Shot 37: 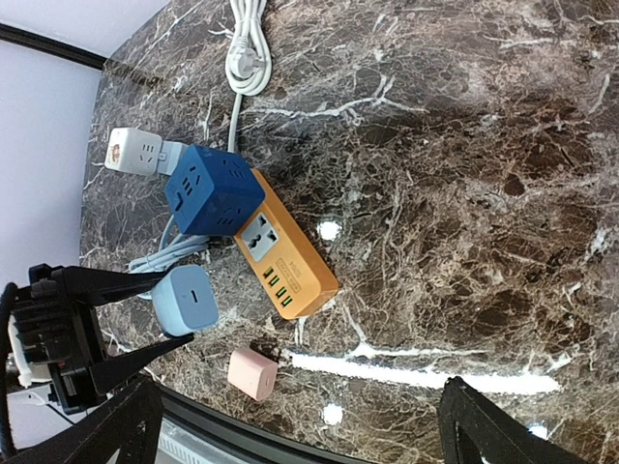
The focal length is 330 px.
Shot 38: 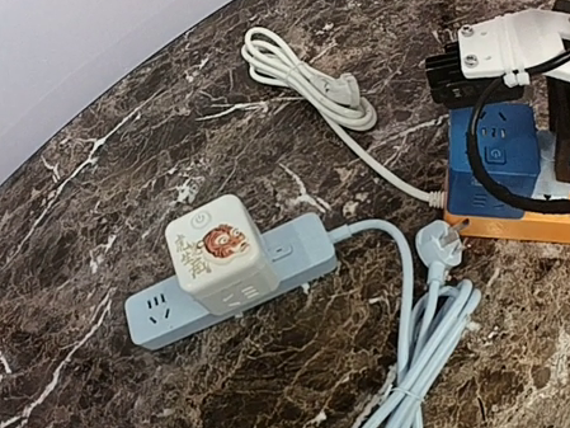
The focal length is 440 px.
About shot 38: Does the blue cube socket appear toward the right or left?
right

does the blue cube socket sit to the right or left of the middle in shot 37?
left

